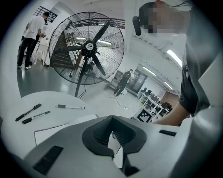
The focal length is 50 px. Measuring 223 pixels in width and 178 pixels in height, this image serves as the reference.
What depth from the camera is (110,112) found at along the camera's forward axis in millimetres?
1528

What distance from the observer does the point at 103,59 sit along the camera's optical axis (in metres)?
0.52

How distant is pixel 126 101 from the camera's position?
2.71 m

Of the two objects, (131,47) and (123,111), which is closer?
(123,111)

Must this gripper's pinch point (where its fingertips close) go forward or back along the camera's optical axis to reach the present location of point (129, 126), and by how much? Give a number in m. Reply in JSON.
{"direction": "back", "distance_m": 0.052}

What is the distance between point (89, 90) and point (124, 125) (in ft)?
6.96

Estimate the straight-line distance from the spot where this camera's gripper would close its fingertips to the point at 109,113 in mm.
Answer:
1527

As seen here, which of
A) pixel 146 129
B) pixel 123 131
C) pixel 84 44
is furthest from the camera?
pixel 84 44

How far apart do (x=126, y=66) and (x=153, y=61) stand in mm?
1644

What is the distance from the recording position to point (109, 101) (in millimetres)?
1972

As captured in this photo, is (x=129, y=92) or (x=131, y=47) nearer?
(x=131, y=47)

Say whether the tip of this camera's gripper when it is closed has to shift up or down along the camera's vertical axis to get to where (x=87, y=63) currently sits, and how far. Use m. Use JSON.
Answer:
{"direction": "up", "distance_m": 0.319}

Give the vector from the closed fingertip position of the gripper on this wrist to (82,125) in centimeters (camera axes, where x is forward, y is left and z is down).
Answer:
(-4.8, 4.9, -0.1)

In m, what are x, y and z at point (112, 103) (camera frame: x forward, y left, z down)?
(1.996, -0.074, 0.553)

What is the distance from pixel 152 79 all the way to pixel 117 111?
4.11 metres

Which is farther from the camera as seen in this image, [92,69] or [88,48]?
[92,69]

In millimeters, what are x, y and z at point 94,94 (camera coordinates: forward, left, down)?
(1935, 613, 209)

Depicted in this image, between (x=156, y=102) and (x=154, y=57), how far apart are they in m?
2.44

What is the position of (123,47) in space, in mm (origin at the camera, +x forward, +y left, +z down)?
(502, -141, -475)

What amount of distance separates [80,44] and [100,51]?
0.20 metres

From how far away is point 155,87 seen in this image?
377.1cm

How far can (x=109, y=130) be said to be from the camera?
8.9cm

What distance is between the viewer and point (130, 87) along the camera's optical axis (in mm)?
4141

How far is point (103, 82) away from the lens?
3243 mm

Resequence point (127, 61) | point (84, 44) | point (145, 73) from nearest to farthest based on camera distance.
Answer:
point (84, 44) < point (127, 61) < point (145, 73)

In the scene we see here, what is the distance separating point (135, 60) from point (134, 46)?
2.987 feet

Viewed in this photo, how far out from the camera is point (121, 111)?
5.843 ft
